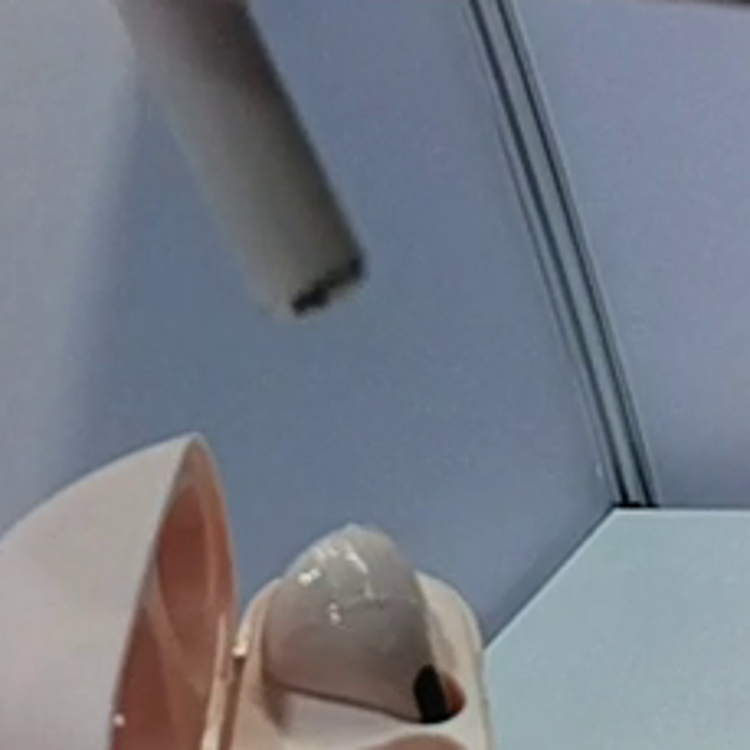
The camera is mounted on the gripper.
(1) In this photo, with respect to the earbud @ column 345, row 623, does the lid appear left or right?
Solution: left
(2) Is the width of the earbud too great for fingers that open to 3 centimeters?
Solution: no
